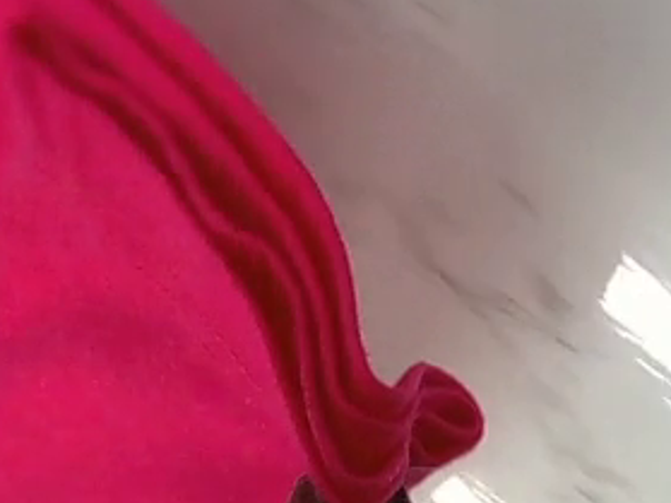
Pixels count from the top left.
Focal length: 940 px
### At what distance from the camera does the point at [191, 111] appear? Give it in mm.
198 mm

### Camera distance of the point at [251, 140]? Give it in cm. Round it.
20 cm

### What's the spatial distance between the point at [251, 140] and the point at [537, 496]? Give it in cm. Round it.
11 cm

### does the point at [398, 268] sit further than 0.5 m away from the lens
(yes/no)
no

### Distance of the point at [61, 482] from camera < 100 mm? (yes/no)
no

